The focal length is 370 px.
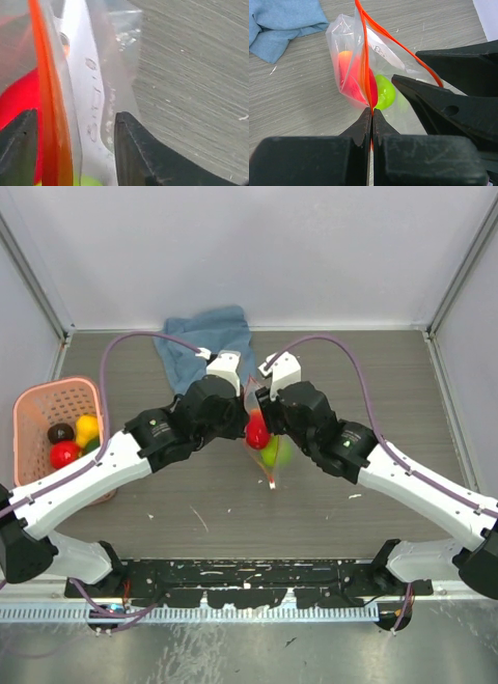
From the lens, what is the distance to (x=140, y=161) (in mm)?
93

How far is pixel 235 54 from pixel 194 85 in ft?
0.22

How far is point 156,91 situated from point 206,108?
0.195ft

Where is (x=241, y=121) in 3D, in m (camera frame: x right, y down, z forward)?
(0.130, 0.031, 0.435)

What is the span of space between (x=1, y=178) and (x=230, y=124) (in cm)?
37.9

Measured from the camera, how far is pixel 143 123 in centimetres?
41.1

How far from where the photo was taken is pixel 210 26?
458mm

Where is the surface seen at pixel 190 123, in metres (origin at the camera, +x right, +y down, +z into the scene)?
(0.072, 0.033, 0.422)

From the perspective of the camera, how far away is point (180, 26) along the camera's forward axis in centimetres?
45.0

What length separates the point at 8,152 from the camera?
9.7 cm

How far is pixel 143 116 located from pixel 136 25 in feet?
0.35

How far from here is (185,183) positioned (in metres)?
0.08

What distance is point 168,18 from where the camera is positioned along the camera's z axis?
1.474 feet

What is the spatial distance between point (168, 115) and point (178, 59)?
6.8 cm

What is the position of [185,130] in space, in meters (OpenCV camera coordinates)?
(0.065, 0.041, 0.419)

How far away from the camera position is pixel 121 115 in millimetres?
138

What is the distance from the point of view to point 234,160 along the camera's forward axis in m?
0.42
